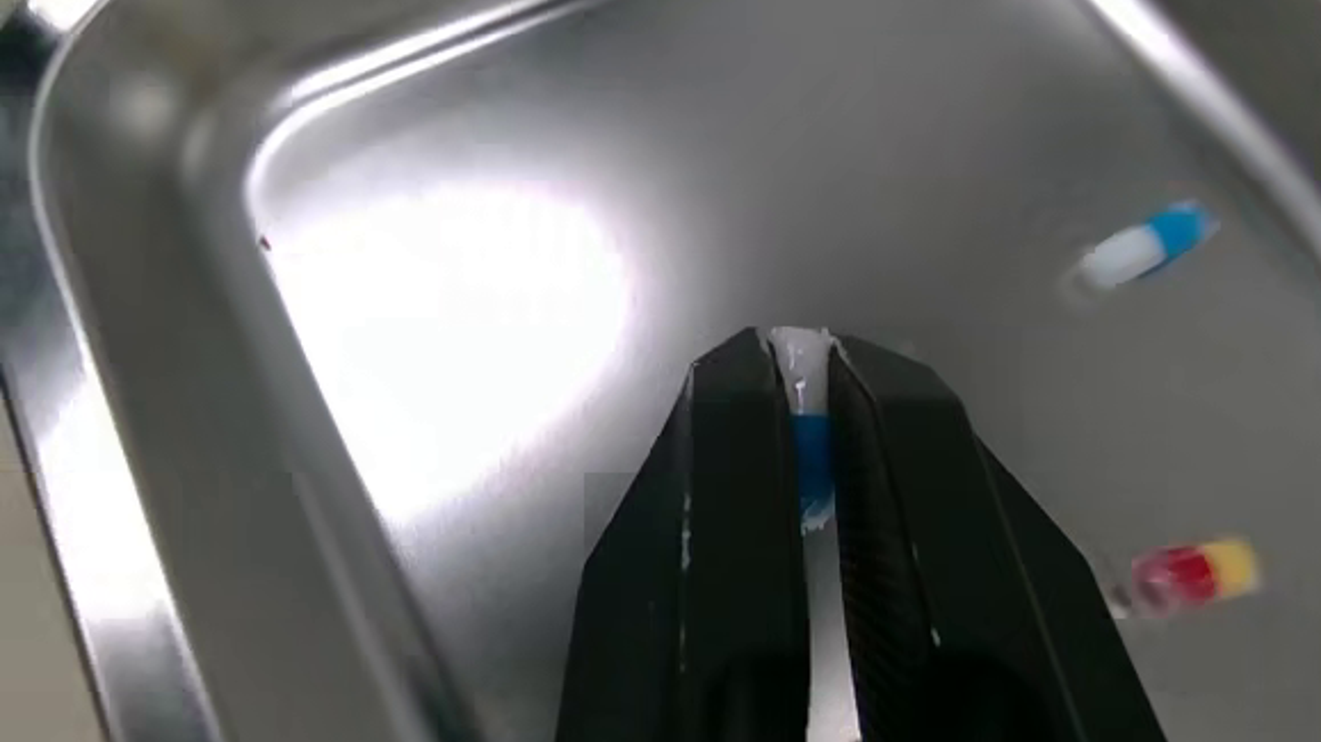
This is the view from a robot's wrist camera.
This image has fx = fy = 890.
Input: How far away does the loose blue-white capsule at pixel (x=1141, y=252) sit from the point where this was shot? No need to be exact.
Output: It's about 15 centimeters away.
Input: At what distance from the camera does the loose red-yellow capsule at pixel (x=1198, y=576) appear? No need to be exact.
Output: It's 13 centimeters away.
